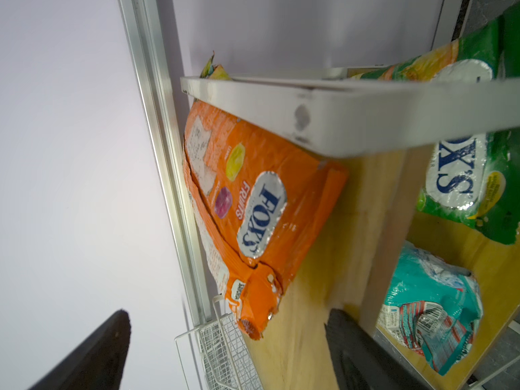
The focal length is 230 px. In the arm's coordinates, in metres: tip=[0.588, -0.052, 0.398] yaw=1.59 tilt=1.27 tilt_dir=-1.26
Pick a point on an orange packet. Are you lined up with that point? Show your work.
Orange packet: at (251, 193)
Spot straight below the gripper: (262, 307)
Gap right in the image ≈ -0.026 m
Gap up in the image ≈ 0.041 m
Image right, in the arm's axes = (cos(yaw), sin(yaw)) = (cos(1.59), sin(1.59)) = (-0.019, 1.000)
Image up, in the arm's axes = (-sin(yaw), cos(yaw)) = (-1.000, -0.019)
Move = gap right × image right + gap up × image up = -0.026 × (-0.019, 1.000) + 0.041 × (-1.000, -0.019) = (-0.041, -0.027) m
Goal = tip + move = (0.588, -0.052) + (-0.041, -0.027) = (0.547, -0.079) m
Distance to move = √((-0.041)² + (-0.027)²) = 0.049 m
Lined up (within 0.02 m)? 0.049 ≥ 0.02, so no
